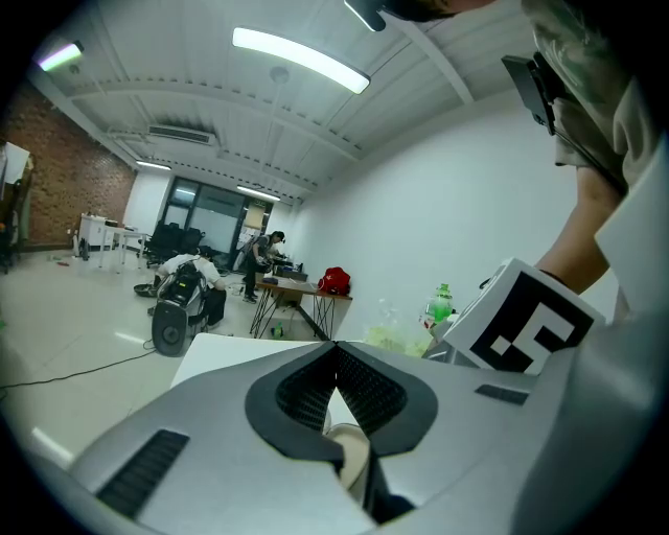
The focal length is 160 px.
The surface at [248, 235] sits 4.02 meters from the camera.
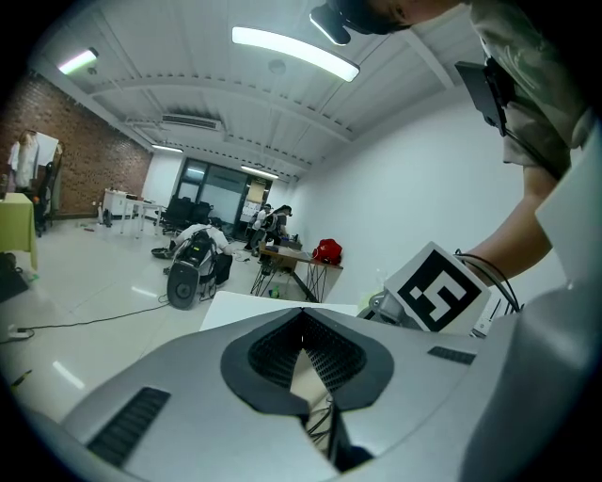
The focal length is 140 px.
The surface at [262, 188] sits 4.33 meters from the camera.
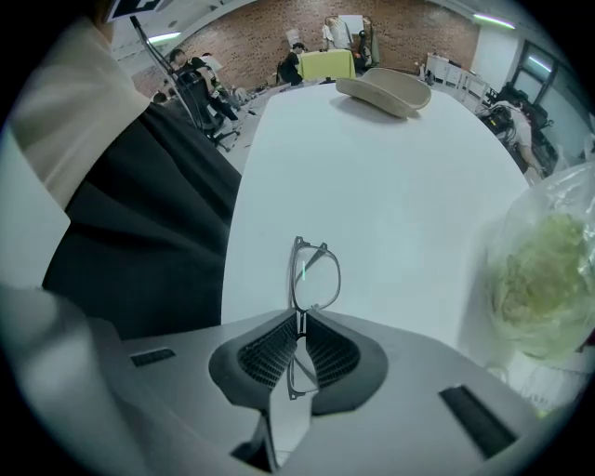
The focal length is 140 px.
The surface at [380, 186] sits 0.14 meters from the camera.
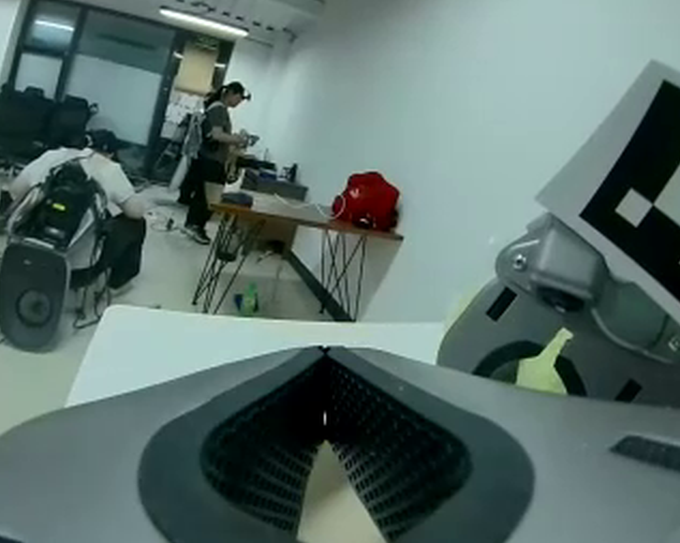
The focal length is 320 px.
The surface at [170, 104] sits 3.65 meters from the camera.
